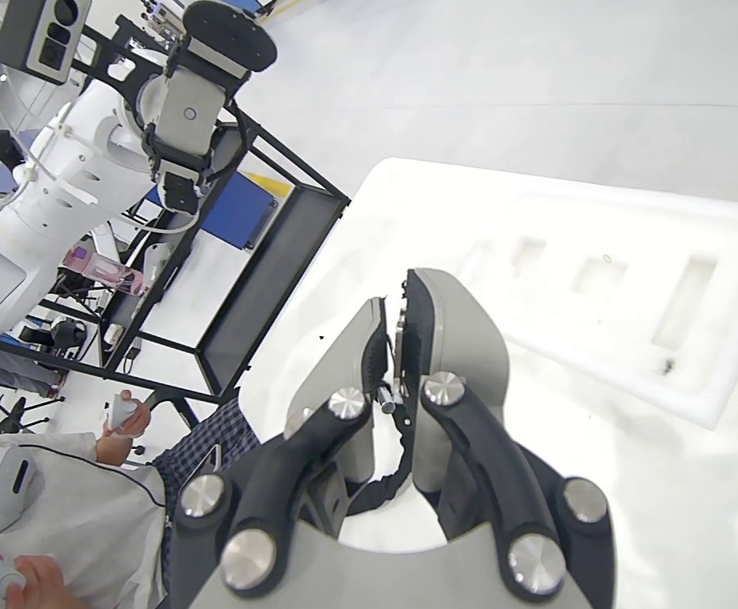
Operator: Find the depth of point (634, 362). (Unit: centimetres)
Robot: 33.7 centimetres
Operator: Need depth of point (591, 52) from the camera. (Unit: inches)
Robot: 48.7 inches
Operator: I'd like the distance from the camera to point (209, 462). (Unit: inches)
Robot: 34.3 inches
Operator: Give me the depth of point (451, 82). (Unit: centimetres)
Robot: 169.7 centimetres
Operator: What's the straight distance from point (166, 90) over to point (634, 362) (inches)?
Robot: 18.0 inches
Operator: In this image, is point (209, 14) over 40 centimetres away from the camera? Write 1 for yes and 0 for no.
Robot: 0
